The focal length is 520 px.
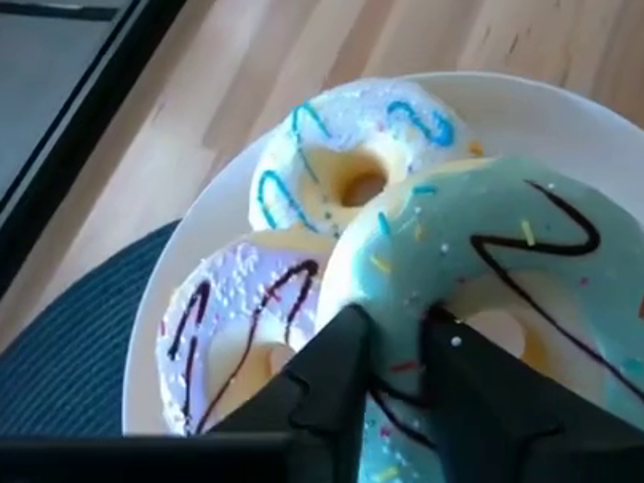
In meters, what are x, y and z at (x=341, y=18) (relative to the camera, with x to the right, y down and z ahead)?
(0.010, -0.114, 0.265)

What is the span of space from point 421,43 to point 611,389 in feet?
0.599

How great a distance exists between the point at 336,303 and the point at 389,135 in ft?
0.263

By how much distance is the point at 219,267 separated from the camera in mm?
145

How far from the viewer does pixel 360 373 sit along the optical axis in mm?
80

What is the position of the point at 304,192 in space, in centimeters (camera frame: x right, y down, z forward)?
(-0.6, -1.6, 17.3)

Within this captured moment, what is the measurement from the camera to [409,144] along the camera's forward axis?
0.163 m

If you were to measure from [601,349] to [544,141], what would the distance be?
0.085m

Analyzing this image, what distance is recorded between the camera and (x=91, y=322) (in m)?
0.234

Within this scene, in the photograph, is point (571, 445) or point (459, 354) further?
point (459, 354)

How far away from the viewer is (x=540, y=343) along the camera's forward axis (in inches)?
4.08

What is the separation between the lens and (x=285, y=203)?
6.86 inches

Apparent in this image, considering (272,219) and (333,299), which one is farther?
(272,219)

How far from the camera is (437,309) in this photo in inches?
3.94

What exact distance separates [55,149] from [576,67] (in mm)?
255

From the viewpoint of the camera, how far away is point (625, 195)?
147 millimetres

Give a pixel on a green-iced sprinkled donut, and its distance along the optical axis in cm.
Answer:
(544, 271), 9.9 cm

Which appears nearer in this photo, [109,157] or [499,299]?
[499,299]
